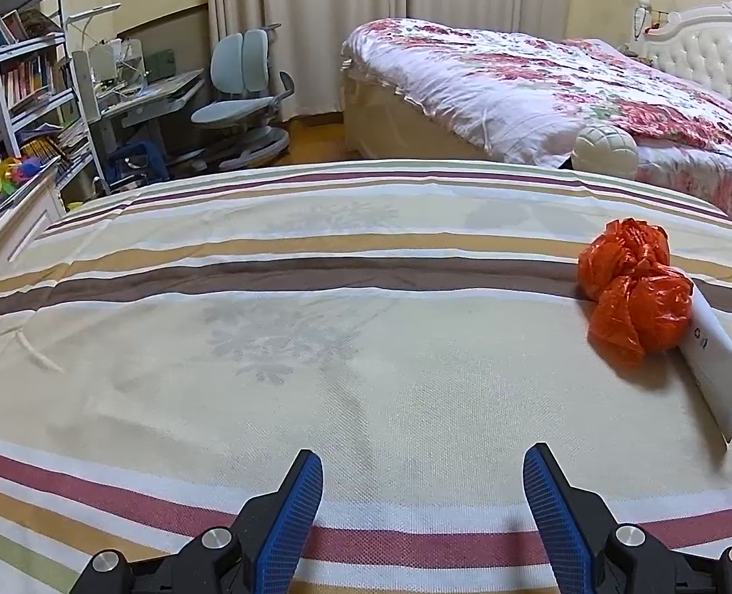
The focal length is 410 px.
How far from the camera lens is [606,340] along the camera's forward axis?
16.7 cm

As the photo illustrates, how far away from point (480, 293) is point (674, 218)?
0.22 meters

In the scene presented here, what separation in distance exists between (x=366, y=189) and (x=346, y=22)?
8.157 feet

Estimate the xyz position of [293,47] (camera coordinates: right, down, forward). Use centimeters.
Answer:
(-50.1, -157.6, 219.1)

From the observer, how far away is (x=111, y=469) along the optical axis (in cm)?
13.7

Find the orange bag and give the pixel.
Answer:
(633, 302)

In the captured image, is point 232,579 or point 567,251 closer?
point 232,579

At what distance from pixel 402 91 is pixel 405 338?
0.95 meters

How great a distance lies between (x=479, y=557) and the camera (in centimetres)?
10.3

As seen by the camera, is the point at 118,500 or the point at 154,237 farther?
the point at 154,237

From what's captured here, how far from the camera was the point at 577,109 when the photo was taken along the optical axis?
51.5cm

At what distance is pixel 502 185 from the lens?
0.987ft

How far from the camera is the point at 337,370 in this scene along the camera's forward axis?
0.552 feet

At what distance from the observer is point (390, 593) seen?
3.82 inches

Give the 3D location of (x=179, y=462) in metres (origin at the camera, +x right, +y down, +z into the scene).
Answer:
(-0.076, 0.061, 0.139)

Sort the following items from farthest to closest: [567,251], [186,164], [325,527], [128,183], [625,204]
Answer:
[186,164], [128,183], [625,204], [567,251], [325,527]

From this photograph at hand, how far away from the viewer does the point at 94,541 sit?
4.37 inches

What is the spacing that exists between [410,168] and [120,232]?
10.11 inches
